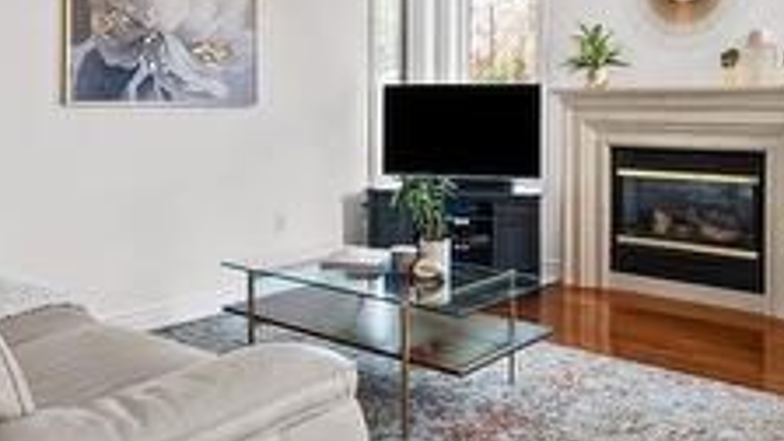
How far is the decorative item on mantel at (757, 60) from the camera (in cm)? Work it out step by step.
Edges: (757, 28), (757, 85)
Physical span ≈ 28.7 cm
Span in pixels = 85 − 28 = 57 px
Focal length ≈ 810 px
Distance = focal length × physical span ÷ span in pixels = 810 × 28.7 ÷ 57 = 407.8 cm
